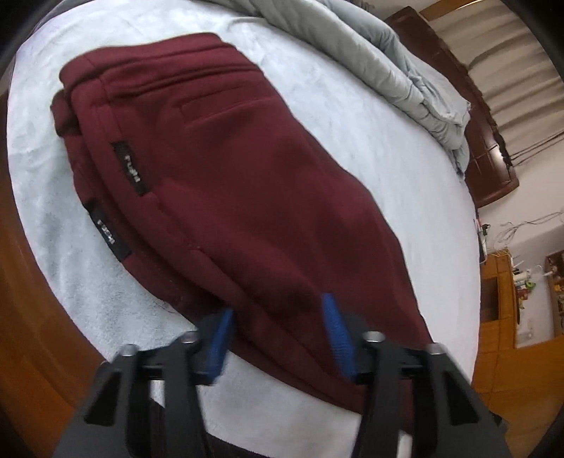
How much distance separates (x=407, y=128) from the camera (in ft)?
2.053

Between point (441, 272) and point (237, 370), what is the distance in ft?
1.643

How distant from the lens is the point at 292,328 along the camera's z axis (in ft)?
0.476

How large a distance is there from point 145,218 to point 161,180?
0.025 meters

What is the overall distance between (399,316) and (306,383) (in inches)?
4.74

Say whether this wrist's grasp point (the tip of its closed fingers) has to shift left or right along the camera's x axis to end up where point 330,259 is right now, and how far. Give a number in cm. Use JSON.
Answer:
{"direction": "right", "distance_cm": 3.8}

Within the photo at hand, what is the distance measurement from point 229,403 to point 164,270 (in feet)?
0.360

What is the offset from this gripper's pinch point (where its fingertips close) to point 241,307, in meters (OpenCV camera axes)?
(-0.023, 0.004, -0.011)

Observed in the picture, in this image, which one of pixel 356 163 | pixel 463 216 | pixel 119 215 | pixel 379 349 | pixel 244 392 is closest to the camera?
pixel 379 349

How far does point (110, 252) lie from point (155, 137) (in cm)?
8.2

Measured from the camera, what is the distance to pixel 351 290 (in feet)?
0.563

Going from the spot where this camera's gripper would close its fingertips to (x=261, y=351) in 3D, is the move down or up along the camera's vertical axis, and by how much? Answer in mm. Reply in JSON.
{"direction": "down", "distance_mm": 45}

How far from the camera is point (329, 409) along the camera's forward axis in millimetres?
171

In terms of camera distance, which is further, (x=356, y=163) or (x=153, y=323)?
(x=356, y=163)

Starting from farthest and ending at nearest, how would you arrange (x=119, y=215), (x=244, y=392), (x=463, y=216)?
(x=463, y=216) > (x=244, y=392) > (x=119, y=215)

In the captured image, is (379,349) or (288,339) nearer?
(379,349)

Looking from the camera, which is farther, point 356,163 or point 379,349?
point 356,163

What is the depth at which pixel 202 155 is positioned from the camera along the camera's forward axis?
0.409 feet

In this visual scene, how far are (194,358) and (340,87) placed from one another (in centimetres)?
48.6

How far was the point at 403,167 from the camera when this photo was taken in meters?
0.438

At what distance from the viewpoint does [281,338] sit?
141mm

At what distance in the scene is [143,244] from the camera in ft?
0.350

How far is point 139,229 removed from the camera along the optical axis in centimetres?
10.1

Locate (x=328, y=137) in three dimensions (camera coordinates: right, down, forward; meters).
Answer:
(0.060, -0.132, 0.254)

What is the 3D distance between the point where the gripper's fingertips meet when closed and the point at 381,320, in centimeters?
12.2

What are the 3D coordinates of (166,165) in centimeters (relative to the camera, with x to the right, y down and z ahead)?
(-7.0, -4.5, 11.3)

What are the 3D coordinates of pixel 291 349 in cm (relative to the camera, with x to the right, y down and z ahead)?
(0.7, 7.9, 14.4)
